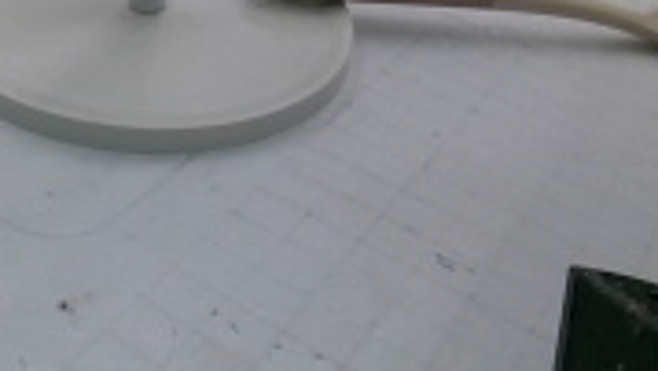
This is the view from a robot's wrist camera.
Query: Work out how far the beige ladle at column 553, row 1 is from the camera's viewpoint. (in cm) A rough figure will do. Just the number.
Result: 47
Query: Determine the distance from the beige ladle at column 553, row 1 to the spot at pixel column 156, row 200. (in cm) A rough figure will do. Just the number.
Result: 26
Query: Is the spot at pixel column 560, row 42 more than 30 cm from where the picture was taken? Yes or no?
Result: yes
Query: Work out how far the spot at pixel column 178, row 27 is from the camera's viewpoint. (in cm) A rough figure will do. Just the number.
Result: 39
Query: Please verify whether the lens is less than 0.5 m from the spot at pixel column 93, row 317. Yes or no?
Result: yes
